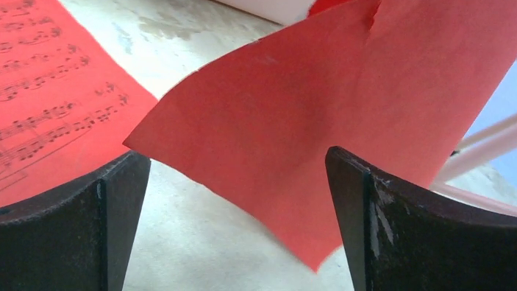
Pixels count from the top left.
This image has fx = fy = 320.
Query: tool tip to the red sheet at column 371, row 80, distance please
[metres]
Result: That's about 0.071 metres.
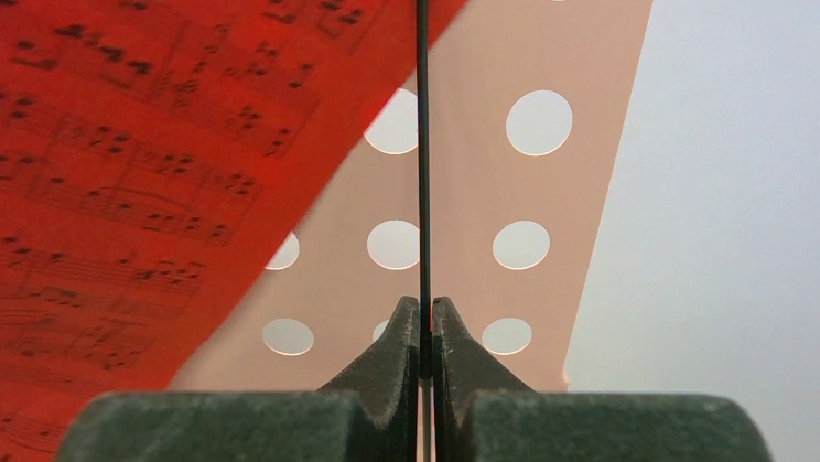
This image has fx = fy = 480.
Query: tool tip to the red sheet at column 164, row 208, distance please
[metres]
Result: That's about 0.086 metres.
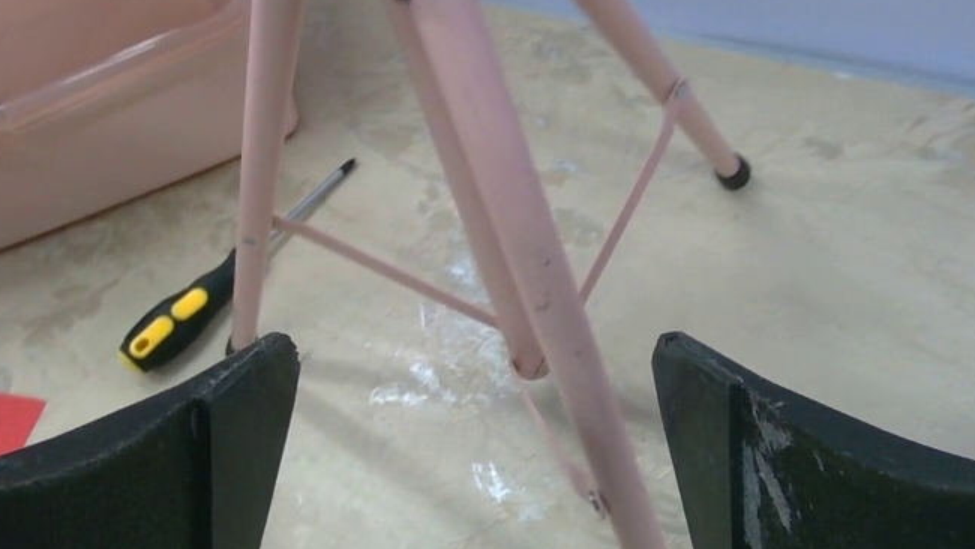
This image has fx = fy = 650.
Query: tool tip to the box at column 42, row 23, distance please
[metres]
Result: That's about 0.371 metres.
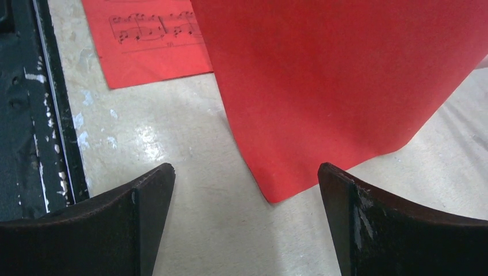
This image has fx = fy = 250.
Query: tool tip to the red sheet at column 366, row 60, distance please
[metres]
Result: That's about 0.100 metres.
